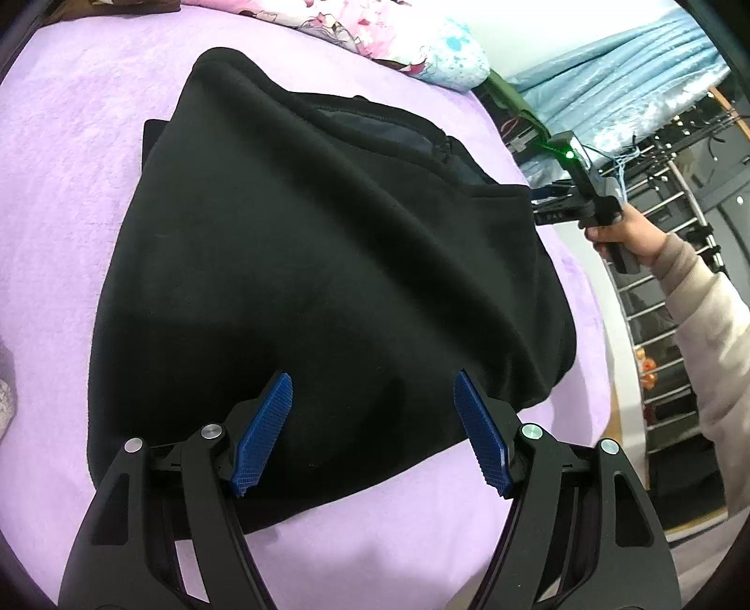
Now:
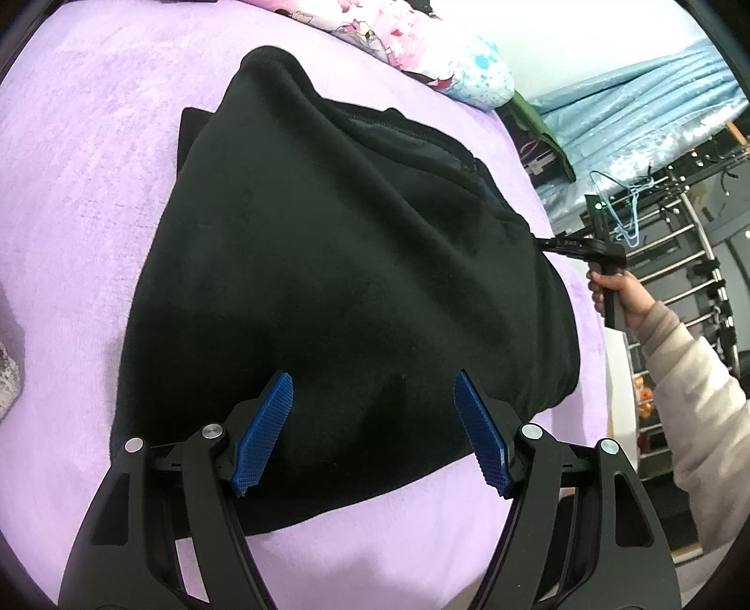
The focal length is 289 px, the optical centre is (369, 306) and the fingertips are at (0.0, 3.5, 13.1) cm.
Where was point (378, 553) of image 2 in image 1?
[374, 549]
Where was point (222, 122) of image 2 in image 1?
[177, 129]
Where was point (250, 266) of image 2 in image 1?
[206, 269]
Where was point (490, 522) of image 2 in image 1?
[491, 511]
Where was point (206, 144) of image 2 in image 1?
[162, 153]
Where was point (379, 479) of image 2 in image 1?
[368, 472]
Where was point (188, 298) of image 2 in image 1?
[149, 309]
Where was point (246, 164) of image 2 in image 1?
[199, 169]
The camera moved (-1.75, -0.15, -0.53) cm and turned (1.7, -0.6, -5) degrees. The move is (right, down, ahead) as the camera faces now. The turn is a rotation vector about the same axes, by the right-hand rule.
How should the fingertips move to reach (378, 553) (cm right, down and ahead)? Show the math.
Match in image 1: (374, 549)
Lens distortion: too large to triangulate
Depth: about 15.1 cm
Right of the camera: about 0.6 cm
Down from the camera: about 17.7 cm
From the fingertips = (right, down, depth) - fingertips = (0.6, 17.7, 15.1) - (0.0, 3.5, 13.1) = (0.6, 14.2, 2.0) cm
Is that point where the fingertips would close? no
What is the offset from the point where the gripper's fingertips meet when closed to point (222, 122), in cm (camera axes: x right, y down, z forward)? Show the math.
Match in image 1: (177, 129)
Lens distortion: too large to triangulate
Depth: about 13.6 cm
Right of the camera: about -9.2 cm
Down from the camera: about -11.5 cm
From the fingertips = (right, down, depth) - fingertips = (-9.2, -11.5, 13.6) - (0.0, 3.5, 13.1) = (-9.2, -15.0, 0.5) cm
Is that point where the fingertips would close? no
